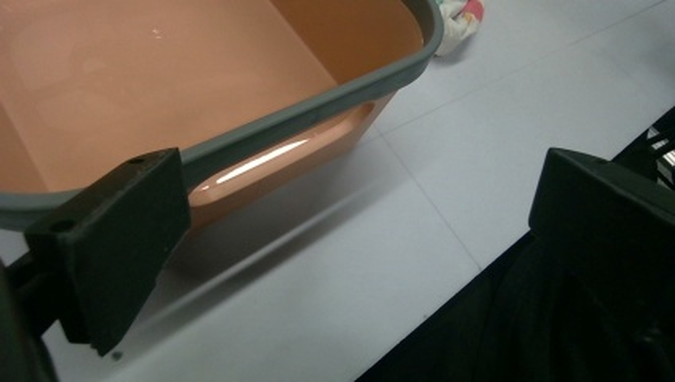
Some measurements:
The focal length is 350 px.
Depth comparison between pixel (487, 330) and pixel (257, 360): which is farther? Pixel (487, 330)
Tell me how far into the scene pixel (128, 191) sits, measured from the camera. 6.3 cm
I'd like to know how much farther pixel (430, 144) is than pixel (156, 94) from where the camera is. 4.3 cm
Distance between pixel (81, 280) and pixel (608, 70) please 45.8 cm
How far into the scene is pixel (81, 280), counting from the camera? 5.4 cm
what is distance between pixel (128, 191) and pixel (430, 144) 21.0 cm
